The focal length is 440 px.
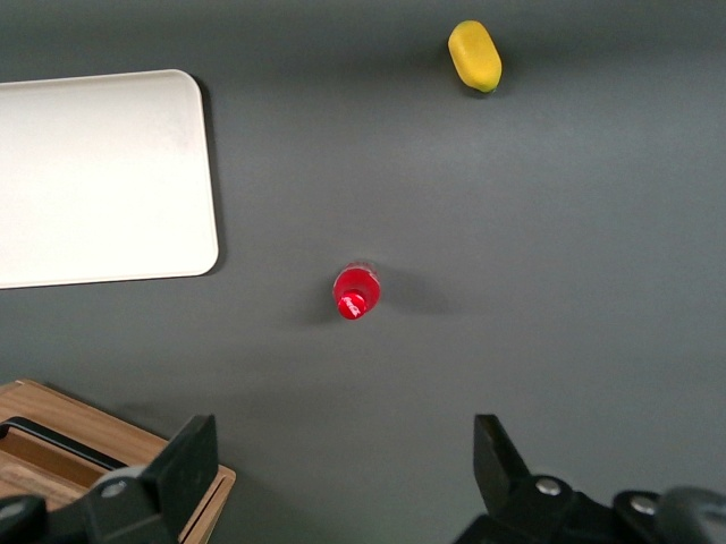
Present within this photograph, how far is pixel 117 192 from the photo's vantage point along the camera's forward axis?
59.7 centimetres

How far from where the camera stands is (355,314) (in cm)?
43.4

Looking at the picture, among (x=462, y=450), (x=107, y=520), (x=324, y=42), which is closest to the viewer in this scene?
(x=107, y=520)

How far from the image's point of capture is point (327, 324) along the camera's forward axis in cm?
61.9

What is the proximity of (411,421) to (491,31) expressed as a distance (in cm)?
54.9

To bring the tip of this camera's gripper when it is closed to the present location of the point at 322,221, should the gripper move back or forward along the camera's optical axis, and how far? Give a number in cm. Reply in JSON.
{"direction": "forward", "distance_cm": 44.7}

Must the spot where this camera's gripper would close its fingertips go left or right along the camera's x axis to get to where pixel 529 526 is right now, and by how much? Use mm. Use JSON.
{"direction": "right", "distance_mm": 40}

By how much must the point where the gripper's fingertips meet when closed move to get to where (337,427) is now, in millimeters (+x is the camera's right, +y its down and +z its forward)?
(-35, 174, 483)

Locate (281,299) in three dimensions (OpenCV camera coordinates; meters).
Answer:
(-0.121, 0.038, 0.615)

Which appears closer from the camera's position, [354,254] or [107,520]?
[107,520]

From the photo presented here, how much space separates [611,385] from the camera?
0.629 meters

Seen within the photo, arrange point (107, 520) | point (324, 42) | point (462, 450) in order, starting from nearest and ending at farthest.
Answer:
point (107, 520) → point (324, 42) → point (462, 450)

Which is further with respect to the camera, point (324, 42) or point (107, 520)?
point (324, 42)

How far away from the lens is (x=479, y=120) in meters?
0.585

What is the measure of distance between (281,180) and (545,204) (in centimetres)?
36.2

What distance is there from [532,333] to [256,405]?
41.0cm

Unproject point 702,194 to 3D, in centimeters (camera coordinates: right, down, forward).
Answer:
(46.1, -10.8, 59.6)

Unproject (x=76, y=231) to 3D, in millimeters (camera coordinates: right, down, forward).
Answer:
(-406, -57, 604)

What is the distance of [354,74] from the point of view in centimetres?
57.8

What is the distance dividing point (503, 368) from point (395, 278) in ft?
0.669

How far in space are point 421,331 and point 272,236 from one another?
24.7 centimetres

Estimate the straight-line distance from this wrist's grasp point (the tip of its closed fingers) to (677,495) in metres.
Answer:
0.098

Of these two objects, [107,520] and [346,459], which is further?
[346,459]

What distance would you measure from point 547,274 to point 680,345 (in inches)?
8.74

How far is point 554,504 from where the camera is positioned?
0.089 meters

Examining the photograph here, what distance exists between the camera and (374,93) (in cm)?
58.1

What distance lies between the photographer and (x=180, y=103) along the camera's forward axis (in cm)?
58.3
